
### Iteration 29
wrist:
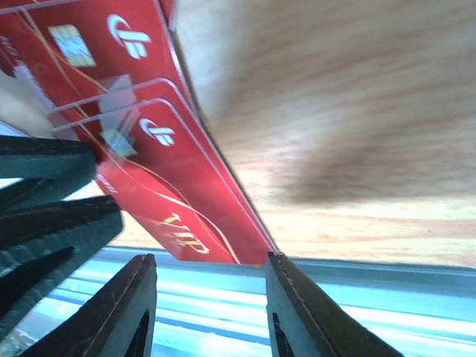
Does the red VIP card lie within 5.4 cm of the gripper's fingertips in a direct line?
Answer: No

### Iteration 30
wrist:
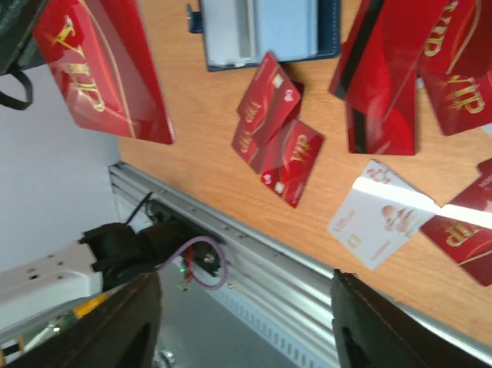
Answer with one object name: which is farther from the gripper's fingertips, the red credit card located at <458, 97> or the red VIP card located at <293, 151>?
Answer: The red VIP card
